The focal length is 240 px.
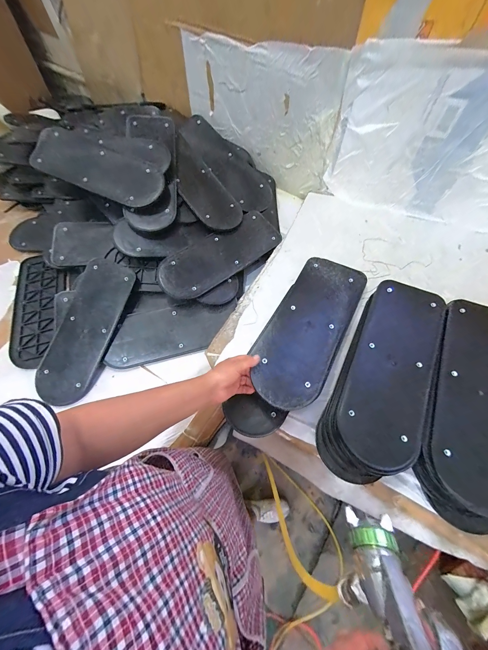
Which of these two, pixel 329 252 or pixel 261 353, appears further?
pixel 329 252

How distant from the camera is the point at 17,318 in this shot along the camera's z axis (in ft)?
2.404

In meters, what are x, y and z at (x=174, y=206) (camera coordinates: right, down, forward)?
(-0.214, -0.366, 0.736)

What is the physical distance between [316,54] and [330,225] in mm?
450

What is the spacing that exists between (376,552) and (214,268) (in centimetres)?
66.0

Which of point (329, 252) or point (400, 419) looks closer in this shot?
point (400, 419)

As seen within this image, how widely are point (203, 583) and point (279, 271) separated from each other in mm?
651

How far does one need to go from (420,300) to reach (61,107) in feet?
5.086

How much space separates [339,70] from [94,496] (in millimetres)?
1007

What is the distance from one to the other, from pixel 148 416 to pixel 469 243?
94.1 centimetres

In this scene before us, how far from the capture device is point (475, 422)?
0.446m

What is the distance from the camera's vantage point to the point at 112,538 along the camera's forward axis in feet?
0.601

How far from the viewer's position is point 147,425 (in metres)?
0.356

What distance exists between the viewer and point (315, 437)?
0.521 meters

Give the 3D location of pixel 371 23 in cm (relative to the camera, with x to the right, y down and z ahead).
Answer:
(29.4, -69.5, 54.8)

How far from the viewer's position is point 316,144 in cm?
78.8

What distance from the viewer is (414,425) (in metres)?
0.452

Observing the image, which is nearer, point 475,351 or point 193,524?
point 193,524

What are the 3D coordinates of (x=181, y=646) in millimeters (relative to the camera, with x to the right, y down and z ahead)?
(-44, 227, 168)

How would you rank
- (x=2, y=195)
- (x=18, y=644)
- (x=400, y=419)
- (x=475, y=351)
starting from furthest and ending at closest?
(x=2, y=195)
(x=475, y=351)
(x=400, y=419)
(x=18, y=644)

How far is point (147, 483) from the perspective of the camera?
9.61 inches

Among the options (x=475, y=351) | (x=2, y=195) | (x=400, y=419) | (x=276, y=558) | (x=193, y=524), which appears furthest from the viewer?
(x=276, y=558)

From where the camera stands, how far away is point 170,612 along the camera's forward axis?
0.179m
